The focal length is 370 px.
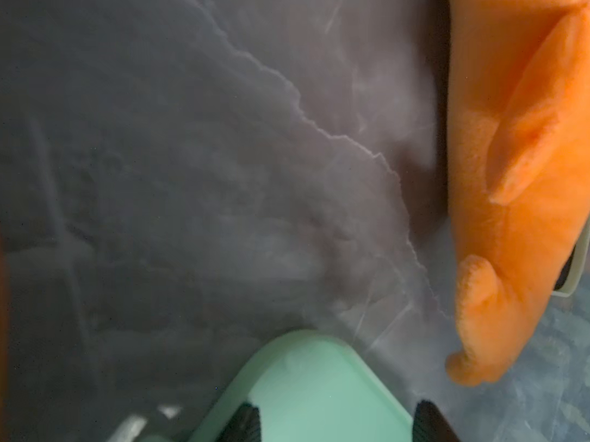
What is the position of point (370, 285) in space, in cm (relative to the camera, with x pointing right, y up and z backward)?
(2.6, -2.1, -12.2)

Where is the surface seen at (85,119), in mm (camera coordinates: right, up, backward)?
(-36, 17, -70)

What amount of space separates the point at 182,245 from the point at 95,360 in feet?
0.085

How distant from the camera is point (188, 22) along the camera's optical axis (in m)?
0.076

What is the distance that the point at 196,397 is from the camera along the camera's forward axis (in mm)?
91

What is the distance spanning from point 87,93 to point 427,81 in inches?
4.03

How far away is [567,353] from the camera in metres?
0.299

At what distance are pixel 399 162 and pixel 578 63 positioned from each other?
0.056 meters

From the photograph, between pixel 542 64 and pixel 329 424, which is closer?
pixel 542 64

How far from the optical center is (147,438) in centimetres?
8.6

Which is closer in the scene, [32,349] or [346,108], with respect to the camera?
[32,349]

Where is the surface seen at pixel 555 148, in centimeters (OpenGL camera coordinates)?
(6.9, 1.8, -8.7)

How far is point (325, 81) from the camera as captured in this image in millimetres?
98

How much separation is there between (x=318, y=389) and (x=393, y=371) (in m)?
0.039

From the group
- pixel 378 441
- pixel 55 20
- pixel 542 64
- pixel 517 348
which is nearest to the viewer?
pixel 55 20

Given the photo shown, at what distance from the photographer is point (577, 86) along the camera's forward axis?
0.272 feet

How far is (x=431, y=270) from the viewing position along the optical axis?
0.144 m

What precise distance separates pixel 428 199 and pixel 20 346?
0.397 ft

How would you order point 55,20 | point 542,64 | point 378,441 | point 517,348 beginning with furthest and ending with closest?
point 378,441 → point 517,348 → point 542,64 → point 55,20

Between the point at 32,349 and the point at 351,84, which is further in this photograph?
the point at 351,84

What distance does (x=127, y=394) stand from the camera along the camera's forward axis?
8.2 centimetres

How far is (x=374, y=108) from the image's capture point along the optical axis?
11.0cm
